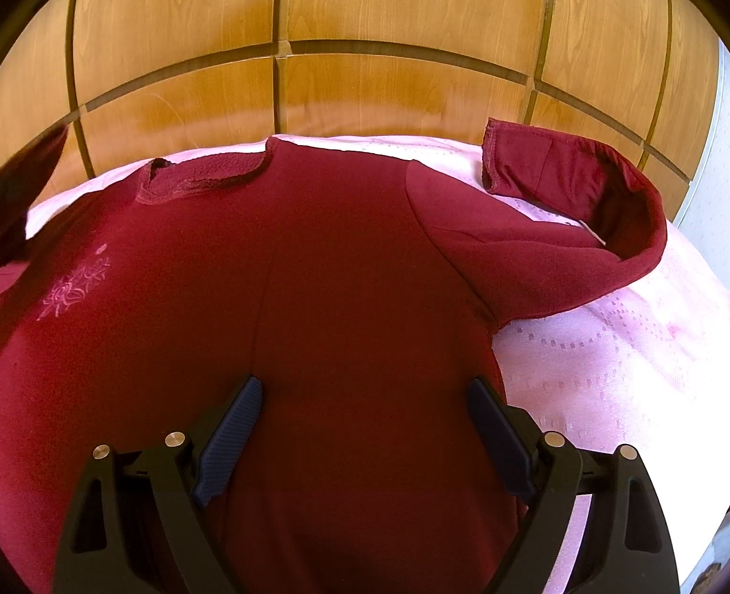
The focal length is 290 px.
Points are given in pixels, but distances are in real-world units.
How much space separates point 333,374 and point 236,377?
4.4cm

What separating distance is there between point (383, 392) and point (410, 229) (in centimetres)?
11.1

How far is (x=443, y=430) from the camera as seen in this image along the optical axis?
109 millimetres

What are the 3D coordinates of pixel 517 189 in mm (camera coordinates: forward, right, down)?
(252, 153, -108)

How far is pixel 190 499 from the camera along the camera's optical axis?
0.047 meters

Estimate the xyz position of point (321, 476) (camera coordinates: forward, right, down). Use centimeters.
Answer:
(9.5, -1.6, 6.7)

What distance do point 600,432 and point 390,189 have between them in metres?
0.223

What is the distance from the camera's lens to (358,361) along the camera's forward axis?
0.420 feet

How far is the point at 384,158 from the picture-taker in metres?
0.256

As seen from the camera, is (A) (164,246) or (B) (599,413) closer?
(B) (599,413)

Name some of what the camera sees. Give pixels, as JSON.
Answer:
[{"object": "pink patterned bed sheet", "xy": [627, 357]}]

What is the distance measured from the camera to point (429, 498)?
9.0 centimetres

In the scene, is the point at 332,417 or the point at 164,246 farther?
the point at 164,246

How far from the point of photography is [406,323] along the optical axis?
0.464 feet

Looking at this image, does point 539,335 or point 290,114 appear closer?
point 539,335

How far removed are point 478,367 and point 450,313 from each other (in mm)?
32

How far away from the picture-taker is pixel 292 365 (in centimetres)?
12.6

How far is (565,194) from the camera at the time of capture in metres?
0.232
